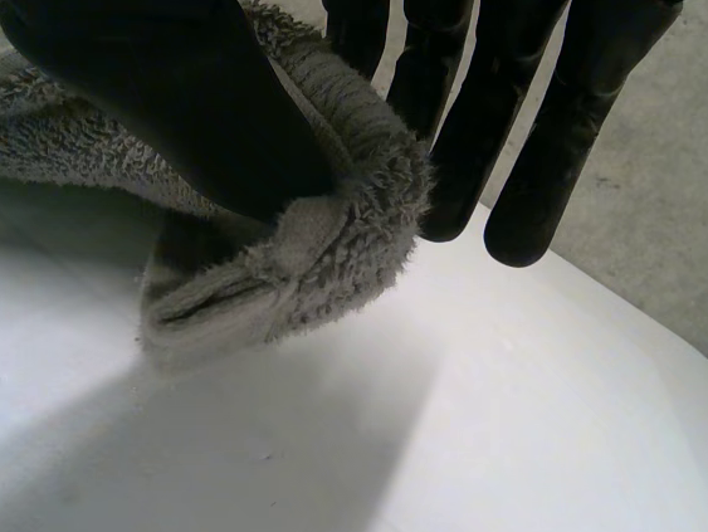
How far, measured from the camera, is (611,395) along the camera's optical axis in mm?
342

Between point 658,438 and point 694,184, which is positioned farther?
point 694,184

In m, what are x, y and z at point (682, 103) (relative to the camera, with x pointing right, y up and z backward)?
(0.375, 0.185, -0.547)

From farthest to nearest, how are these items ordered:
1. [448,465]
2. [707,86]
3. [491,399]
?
[707,86] > [491,399] > [448,465]

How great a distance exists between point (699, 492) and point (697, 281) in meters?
0.386

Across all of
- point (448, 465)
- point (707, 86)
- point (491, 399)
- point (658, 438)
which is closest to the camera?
point (448, 465)

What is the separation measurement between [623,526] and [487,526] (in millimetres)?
88

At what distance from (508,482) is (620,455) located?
106mm

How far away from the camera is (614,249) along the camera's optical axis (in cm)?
61.7

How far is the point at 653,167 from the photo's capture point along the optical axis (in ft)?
1.889

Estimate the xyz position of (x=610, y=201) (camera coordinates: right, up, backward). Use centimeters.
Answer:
(31.8, 8.0, -60.3)

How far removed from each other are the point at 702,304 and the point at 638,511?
0.461 meters

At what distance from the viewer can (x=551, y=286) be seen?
50.3 centimetres

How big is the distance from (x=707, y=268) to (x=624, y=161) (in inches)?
6.45

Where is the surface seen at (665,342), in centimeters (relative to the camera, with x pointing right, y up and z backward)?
(35.4, -8.7, -55.2)

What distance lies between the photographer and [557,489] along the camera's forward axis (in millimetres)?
227

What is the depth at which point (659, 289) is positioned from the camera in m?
0.610

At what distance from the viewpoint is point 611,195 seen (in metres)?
0.600

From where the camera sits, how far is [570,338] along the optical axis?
0.392m

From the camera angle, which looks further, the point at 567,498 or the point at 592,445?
the point at 592,445

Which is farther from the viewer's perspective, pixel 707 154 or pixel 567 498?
pixel 707 154

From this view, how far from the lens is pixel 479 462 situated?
215 mm

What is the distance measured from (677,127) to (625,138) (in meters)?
0.054
